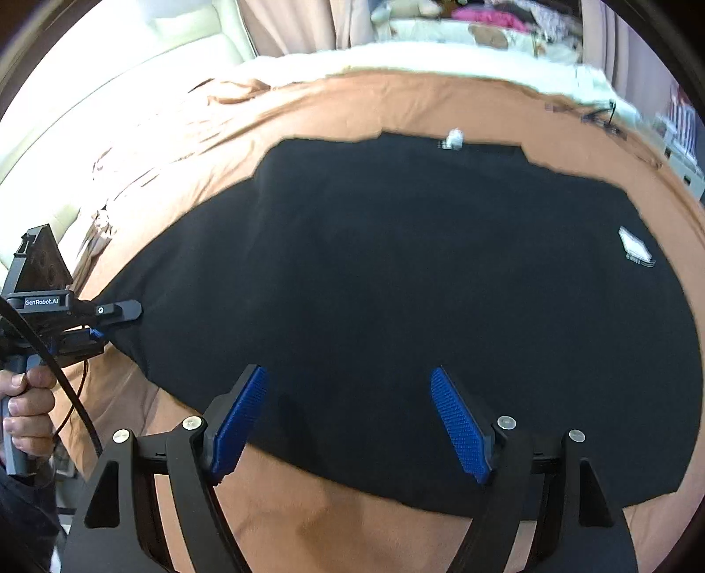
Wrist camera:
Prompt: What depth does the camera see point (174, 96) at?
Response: around 32.4 inches

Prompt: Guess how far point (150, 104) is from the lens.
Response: around 28.7 inches

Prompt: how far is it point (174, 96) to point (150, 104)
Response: around 5.8 inches

